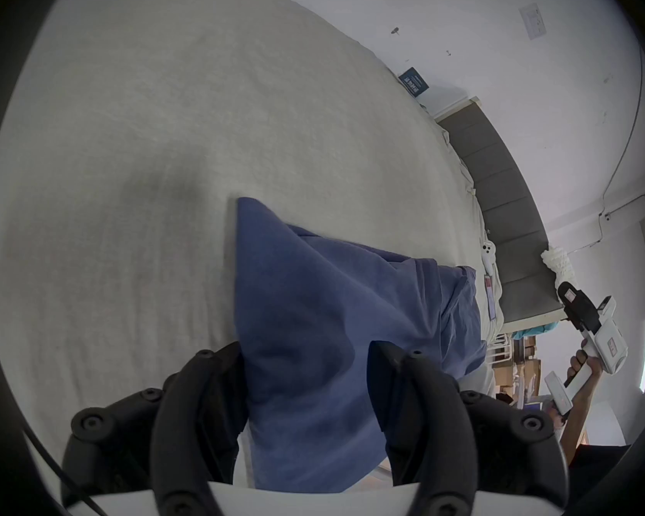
ok so the spot at <157, 329> and the spot at <183, 138>, which one is further away from the camera in this shot
=> The spot at <183, 138>
Which one is deeper in the image, the spot at <393, 154> or the spot at <324, 226>?
=> The spot at <393, 154>
depth from camera for the spot at <238, 205>
Give it in millimetres. No need to be exact.
=> About 120 millimetres
Is the spot at <143, 164> at a shallower depth than the spot at <220, 141>?
=> Yes
what's the real distance the spot at <157, 329> to the spot at <393, 154>
Give it in millimetres. No need to be exact.
=> About 367 millimetres
How long would a straight line from the spot at <220, 141> to the spot at <238, 205> be, in millimetres? No need to be exact.
=> About 50 millimetres
Determine the distance from the spot at <143, 164> to the spot at <324, 226>. Give it in millimetres. No need to be exact.
=> About 132 millimetres
